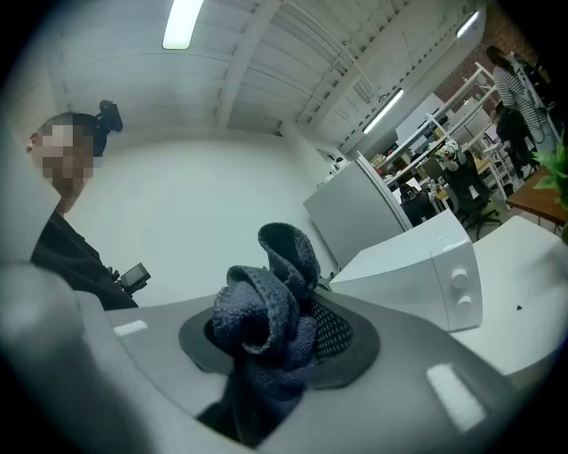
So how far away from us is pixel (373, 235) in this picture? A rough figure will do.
about 30 in
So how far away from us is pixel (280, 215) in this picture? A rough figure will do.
about 42 in
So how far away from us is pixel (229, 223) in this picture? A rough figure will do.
about 33 in
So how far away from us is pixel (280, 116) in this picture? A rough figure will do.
about 66 in
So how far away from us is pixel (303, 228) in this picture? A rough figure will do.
about 44 in
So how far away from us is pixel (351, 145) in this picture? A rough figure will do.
about 115 in
